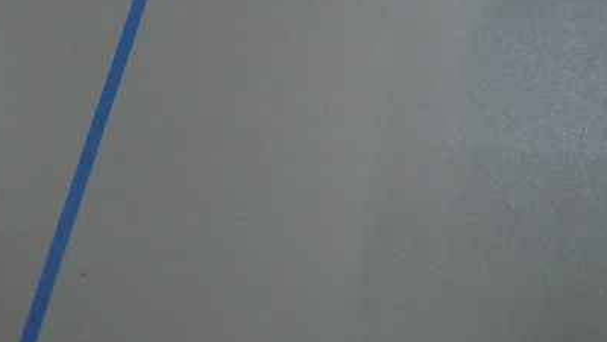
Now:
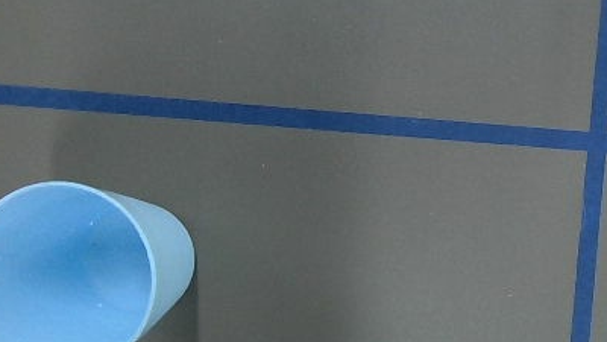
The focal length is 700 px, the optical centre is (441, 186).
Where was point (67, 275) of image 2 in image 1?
out of view
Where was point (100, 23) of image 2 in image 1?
[279, 332]
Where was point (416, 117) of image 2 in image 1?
out of view
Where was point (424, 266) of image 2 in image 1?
out of view
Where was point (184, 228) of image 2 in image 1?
out of view
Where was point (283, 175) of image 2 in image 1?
out of view
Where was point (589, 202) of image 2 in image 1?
out of view
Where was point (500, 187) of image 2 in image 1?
out of view
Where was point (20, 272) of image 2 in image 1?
out of view
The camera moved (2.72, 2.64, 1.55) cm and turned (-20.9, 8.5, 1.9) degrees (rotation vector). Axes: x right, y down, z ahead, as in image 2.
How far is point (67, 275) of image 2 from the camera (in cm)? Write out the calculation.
Match in image 1: out of view, so can't triangulate
Estimated depth ≈ 34.2 cm
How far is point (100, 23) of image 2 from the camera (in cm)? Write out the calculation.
Match in image 1: (279, 332)
Lens distortion: small
Without the rotation = (279, 332) rotated by (20.9, -8.5, -1.9) degrees = (167, 81)
Disparity in x = 167 - 100 = 67 px
Pixels from centre = 167 - 441 = -274 px
Depth = (focal length · move right - pixels from centre · move ahead) / disparity = (700 · 2.72 - (-274) · 1.55) / 67 = (1904 - (-424.7)) / 67 = 2328.7 / 67 = 34.8 cm
